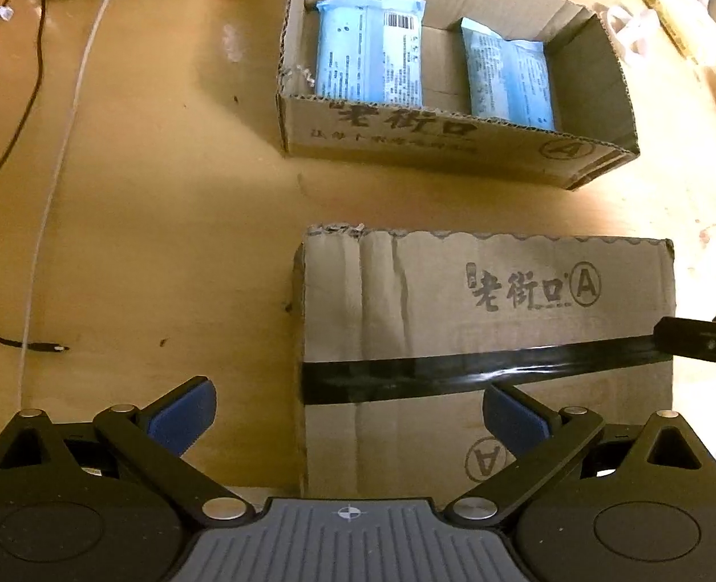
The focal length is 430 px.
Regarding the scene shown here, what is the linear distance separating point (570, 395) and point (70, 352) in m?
0.298

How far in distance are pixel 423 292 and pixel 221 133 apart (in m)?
0.175

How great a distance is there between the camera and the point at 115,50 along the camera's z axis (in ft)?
0.813

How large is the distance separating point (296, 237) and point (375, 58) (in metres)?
0.131

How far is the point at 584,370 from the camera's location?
0.194 metres

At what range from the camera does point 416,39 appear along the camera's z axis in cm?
25.6

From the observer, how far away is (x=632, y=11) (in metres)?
0.351

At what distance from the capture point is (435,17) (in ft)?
0.902

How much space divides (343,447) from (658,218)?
0.348 m

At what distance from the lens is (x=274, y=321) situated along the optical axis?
0.254 meters

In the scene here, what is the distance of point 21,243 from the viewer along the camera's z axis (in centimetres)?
22.7

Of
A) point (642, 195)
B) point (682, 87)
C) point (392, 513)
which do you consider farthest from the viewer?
point (682, 87)

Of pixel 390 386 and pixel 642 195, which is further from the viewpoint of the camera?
pixel 642 195

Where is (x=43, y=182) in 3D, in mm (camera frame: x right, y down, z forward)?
(-223, -76, 233)

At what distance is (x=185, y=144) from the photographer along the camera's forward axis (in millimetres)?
253

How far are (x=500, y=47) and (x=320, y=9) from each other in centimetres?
13.5

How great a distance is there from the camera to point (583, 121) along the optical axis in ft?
0.893

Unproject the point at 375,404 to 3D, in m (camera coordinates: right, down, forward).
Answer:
(0.007, 0.047, 0.174)

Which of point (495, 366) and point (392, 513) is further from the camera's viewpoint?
point (495, 366)

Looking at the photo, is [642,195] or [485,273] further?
[642,195]

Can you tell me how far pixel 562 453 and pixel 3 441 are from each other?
0.119 metres

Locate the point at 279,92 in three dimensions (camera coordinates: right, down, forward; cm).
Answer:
(-3.8, -9.8, 19.1)

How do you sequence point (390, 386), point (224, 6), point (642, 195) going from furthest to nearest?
1. point (642, 195)
2. point (224, 6)
3. point (390, 386)
